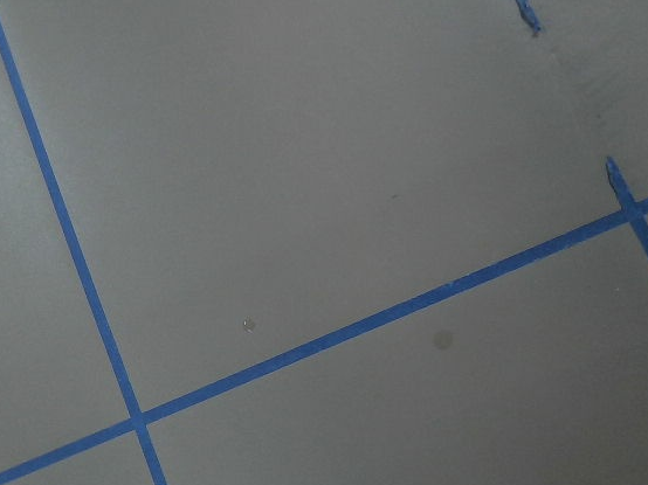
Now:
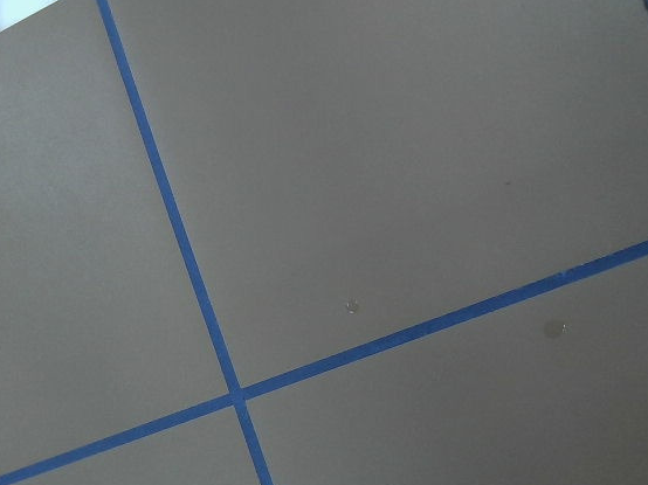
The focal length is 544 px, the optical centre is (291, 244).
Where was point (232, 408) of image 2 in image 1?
[133, 434]
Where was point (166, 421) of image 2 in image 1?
[68, 449]
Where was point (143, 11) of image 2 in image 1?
[36, 33]
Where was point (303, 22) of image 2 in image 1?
[193, 40]
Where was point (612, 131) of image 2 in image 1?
[493, 141]
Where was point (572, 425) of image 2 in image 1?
[464, 437]
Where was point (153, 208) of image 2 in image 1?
[51, 232]
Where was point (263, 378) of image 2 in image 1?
[163, 401]
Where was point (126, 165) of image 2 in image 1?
[23, 189]
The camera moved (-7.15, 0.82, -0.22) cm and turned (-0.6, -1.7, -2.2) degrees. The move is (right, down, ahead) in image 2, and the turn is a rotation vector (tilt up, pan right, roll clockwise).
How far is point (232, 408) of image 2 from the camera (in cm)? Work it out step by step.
Same point in image 1: (133, 434)
Lens distortion: small
With the camera's turn undone = (133, 434) rotated by (0.6, 1.7, 2.2) degrees = (144, 420)
Disparity in x = 144 − 232 = -88 px
Pixels from centre = 144 − 291 = -147 px
Depth = (focal length × move right − pixels from centre × move ahead) ÷ disparity = (544 × (-7.15) − (-147) × (-0.22)) ÷ (-88) = (-3889.6 − 32.34) ÷ (-88) = -3921.94 ÷ (-88) = 44.6 cm
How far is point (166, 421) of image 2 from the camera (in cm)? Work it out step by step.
Same point in image 1: (68, 449)
Lens distortion: small
With the camera's turn undone = (68, 449) rotated by (0.6, 1.7, 2.2) degrees = (80, 432)
Disparity in x = 80 − 166 = -86 px
Pixels from centre = 80 − 291 = -211 px
Depth = (focal length × move right − pixels from centre × move ahead) ÷ disparity = (544 × (-7.15) − (-211) × (-0.22)) ÷ (-86) = (-3889.6 − 46.42) ÷ (-86) = -3936.02 ÷ (-86) = 45.8 cm
